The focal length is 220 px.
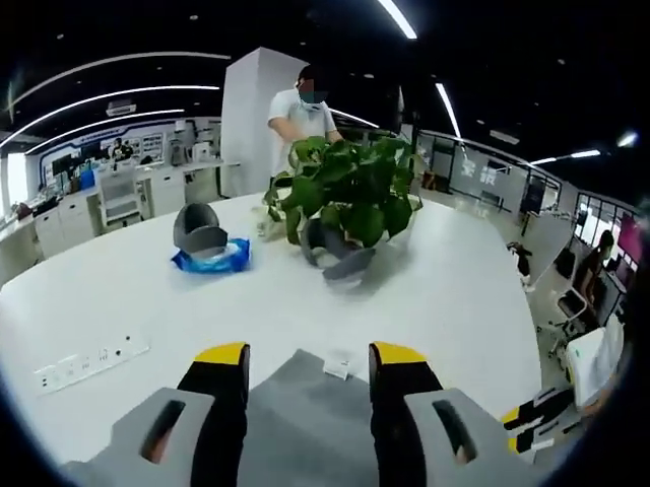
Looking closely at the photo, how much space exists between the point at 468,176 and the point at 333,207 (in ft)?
21.43

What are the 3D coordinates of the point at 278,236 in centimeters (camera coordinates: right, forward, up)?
(-10.7, 56.8, 2.7)

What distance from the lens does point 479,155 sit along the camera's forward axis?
4455 mm

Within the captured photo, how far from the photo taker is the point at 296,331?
29.9cm

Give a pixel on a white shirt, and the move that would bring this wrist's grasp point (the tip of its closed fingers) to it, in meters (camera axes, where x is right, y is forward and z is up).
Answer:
(300, 117), offset (-0.117, 1.076, 0.883)

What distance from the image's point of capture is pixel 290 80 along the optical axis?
2.59m

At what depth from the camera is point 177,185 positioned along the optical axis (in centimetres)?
200.0

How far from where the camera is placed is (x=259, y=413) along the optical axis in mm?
175

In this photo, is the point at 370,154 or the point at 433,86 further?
the point at 433,86

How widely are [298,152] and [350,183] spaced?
0.19 metres

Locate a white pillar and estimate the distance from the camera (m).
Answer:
(249, 113), 2.513 m

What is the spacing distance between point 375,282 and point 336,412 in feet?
0.94

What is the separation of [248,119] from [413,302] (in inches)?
123.65

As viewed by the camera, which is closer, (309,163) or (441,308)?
(441,308)

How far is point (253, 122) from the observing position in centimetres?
249.6

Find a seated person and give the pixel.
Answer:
[594,264]

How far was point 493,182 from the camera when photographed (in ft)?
14.53

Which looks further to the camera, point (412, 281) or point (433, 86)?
point (433, 86)

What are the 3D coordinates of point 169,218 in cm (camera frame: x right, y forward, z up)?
(-54.9, 64.7, 10.4)

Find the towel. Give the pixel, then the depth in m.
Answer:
[305,405], 0.193 m

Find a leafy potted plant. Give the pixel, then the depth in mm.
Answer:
[350,183], 412 mm

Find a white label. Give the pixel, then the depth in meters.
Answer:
(337, 364), 0.237 meters

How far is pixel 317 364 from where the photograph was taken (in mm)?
248
